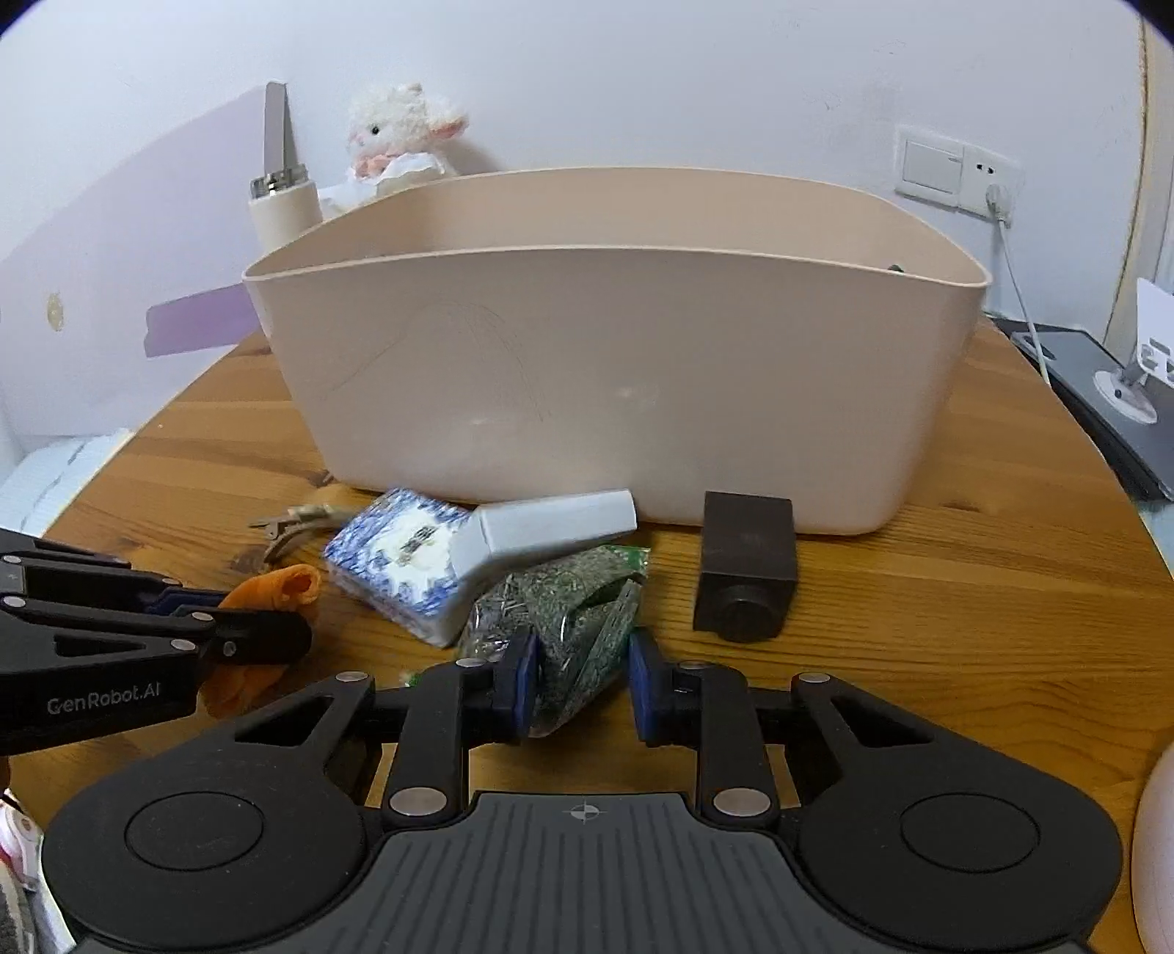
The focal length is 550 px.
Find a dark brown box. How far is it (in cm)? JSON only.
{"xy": [745, 573], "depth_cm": 16.4}
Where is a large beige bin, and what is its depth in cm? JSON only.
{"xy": [624, 368], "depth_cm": 16.3}
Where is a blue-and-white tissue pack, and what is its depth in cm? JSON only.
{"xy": [400, 558], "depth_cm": 18.9}
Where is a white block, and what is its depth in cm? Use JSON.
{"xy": [547, 533], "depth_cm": 17.8}
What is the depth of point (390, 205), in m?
0.279
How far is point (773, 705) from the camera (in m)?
0.087
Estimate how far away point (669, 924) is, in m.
0.040
